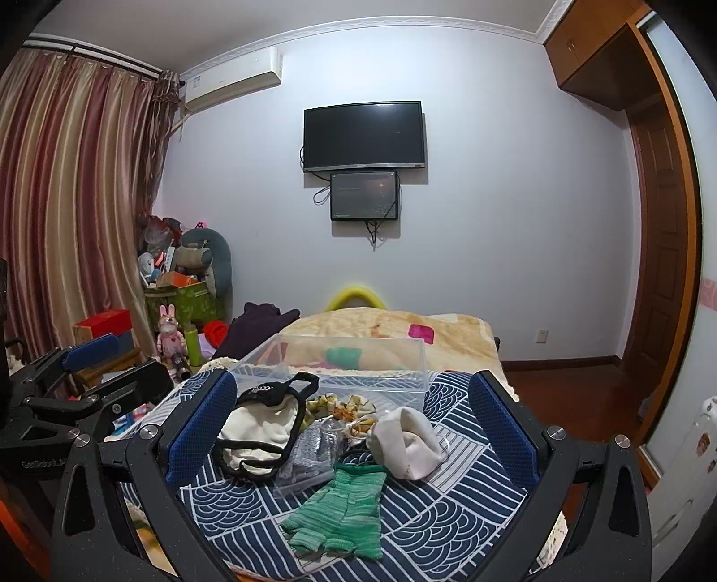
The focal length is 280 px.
How far is the patterned cloth at (426, 515) from where the picture was taken? Reply in plain English.
Answer: Roughly 7.3 in from the viewpoint.
